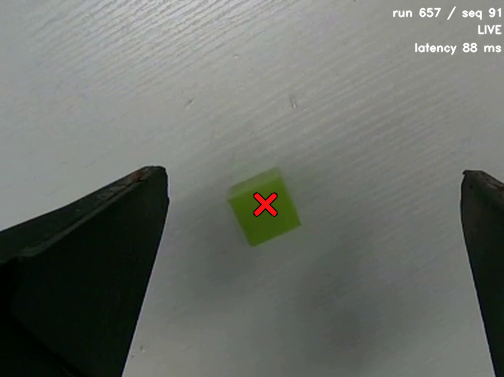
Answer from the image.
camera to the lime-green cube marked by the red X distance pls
0.246 meters from the camera.
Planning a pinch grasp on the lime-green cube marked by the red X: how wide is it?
Best guess: 0.027 meters.
